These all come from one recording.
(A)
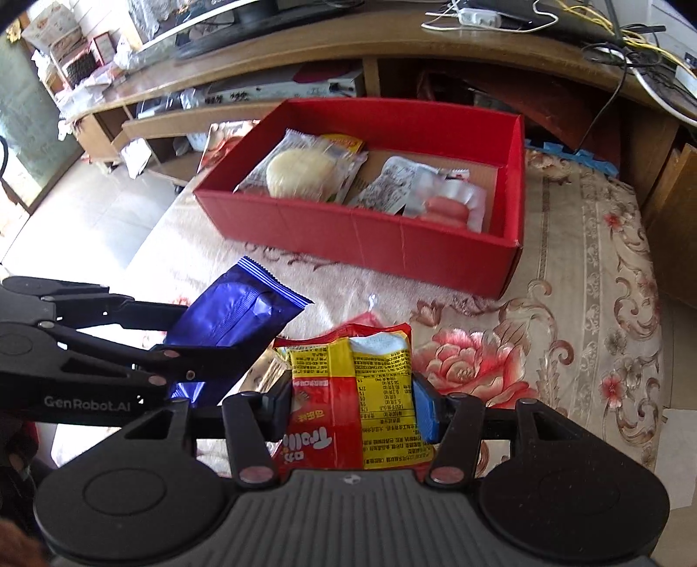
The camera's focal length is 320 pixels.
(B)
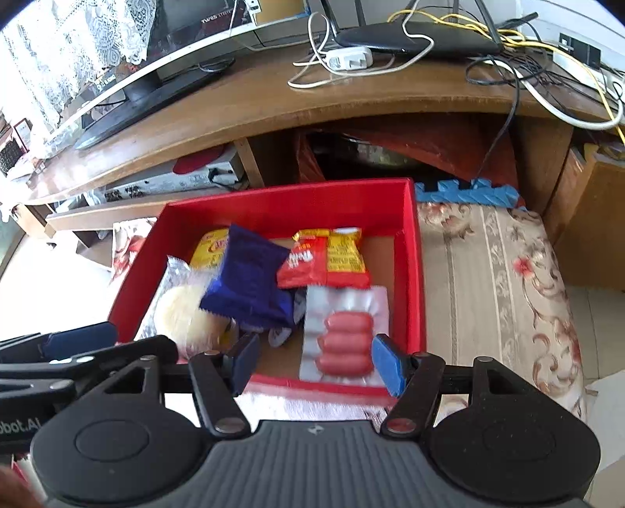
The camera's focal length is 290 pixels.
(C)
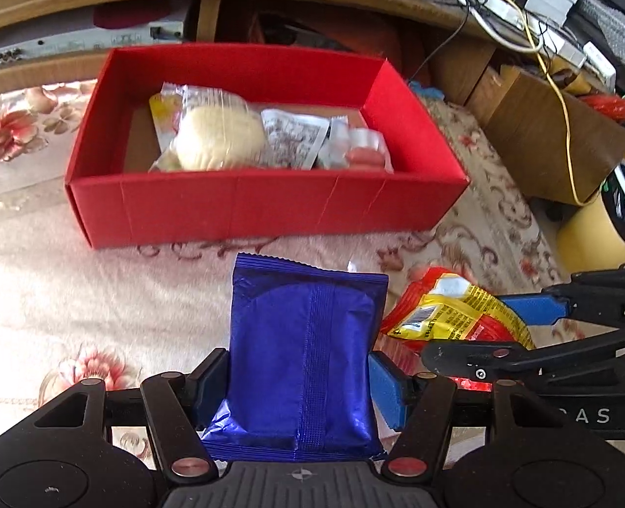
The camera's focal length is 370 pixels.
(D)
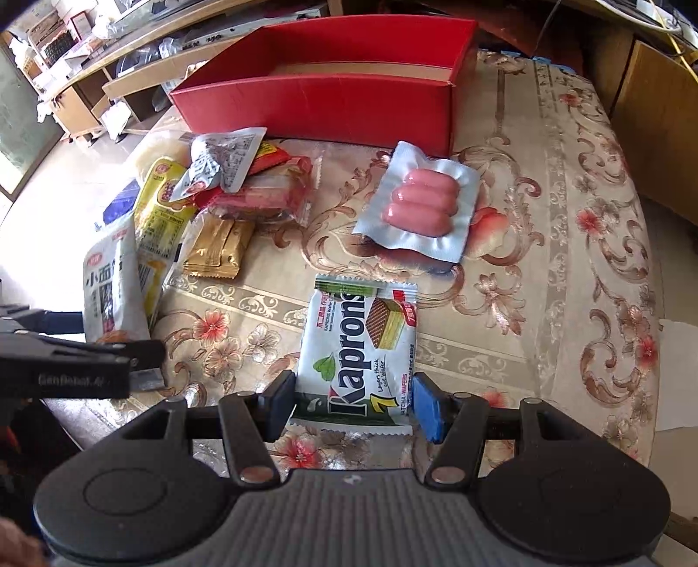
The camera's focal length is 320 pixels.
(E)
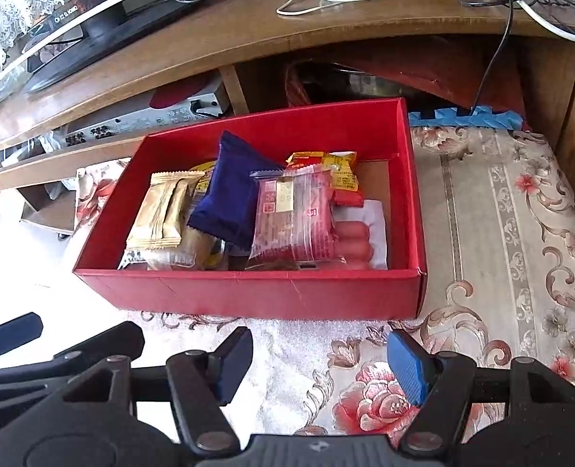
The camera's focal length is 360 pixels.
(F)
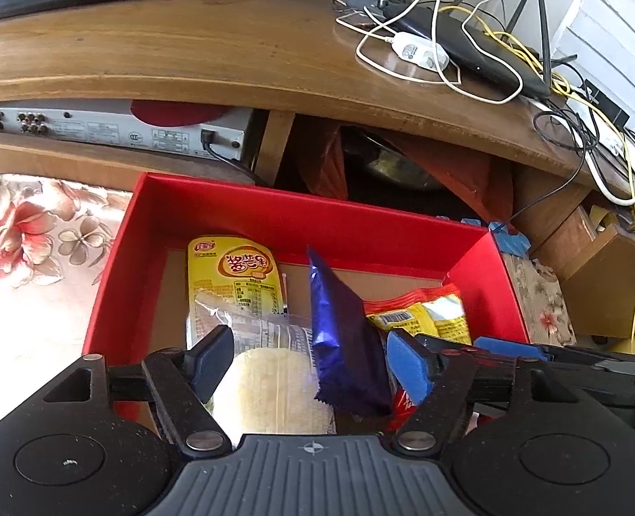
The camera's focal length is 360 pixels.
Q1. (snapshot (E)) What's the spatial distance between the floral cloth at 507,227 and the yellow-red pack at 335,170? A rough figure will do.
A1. 16 centimetres

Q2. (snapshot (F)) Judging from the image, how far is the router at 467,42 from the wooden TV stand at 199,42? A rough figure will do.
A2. 31 centimetres

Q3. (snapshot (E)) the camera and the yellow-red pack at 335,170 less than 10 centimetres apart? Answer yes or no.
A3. no

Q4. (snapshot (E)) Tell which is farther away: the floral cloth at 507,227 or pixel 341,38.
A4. pixel 341,38

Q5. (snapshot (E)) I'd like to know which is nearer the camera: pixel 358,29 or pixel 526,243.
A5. pixel 526,243

